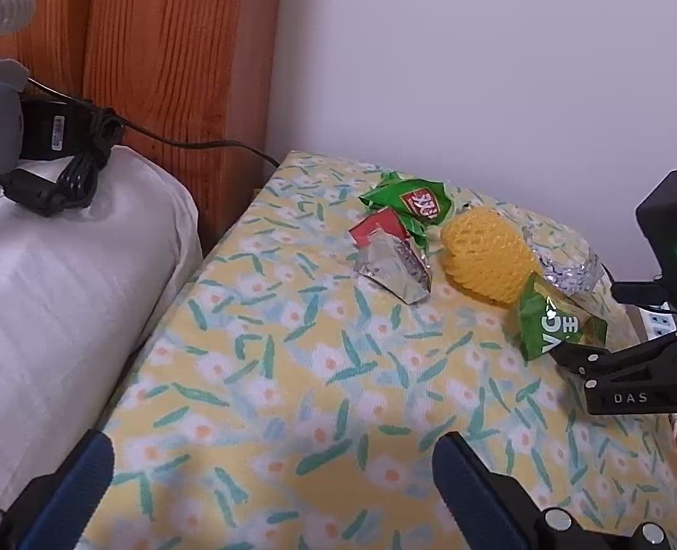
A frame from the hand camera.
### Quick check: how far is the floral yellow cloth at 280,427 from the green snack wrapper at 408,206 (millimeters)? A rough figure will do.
185

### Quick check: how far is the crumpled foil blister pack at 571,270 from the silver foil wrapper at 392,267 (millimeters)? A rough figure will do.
223

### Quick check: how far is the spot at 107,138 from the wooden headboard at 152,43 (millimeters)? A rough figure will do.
106

